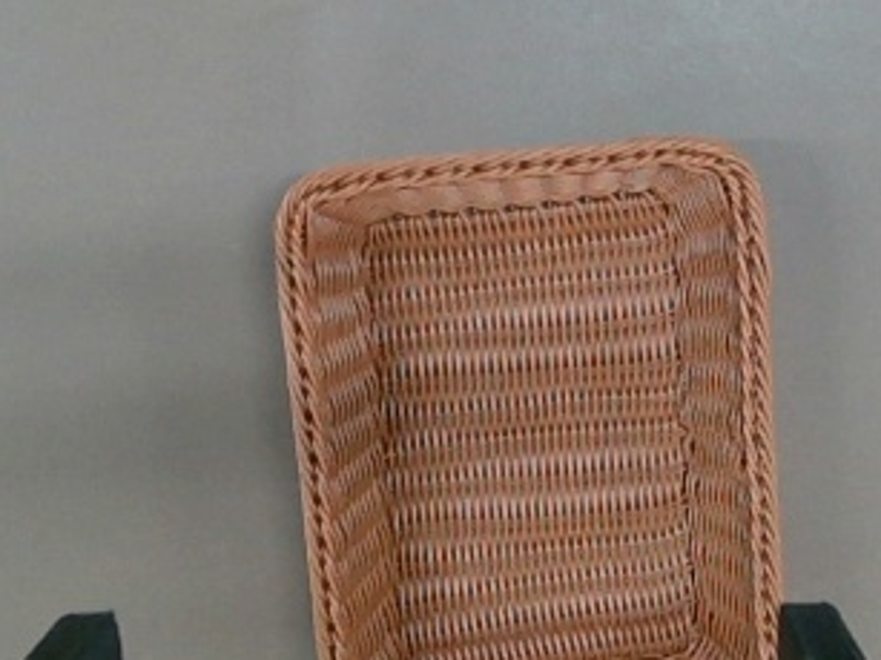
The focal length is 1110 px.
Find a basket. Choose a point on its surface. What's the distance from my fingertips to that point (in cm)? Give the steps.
Where the fingertips would meet: pixel (453, 626), depth ≈ 16.4 cm
Basket: pixel (529, 331), depth ≈ 61.2 cm
Ahead = object depth - fingertip depth = 61.2 - 16.4 = 44.8 cm
Right of the fingertips ≈ 1.2 cm
Down from the fingertips ≈ 0.0 cm
Straight-line distance = √(ahead² + right² + down²) = √(44.8² + 1.2² + 0.0²) = 44.8 cm
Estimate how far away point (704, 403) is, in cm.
60.2
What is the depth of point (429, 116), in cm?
60.3
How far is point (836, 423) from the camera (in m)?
0.625
